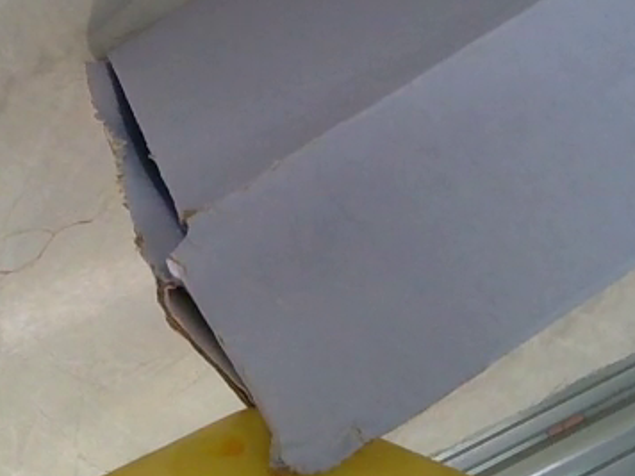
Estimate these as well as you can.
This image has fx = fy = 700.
The camera sees the spot at (371, 460) at a depth of 7.8 cm.
The camera sees the spot at (530, 325) at a depth of 9.4 cm.
The camera sees the spot at (557, 168) at a depth of 9.6 cm.
The camera sees the spot at (131, 8) at a depth of 18.8 cm.
The camera sees the spot at (24, 122) at a depth of 19.0 cm.
The camera sees the spot at (500, 311) at a depth of 9.3 cm.
The estimated depth of the spot at (420, 166) from the camera is 9.3 cm.
The spot at (557, 168) lies at a distance from the spot at (420, 166) of about 1.9 cm.
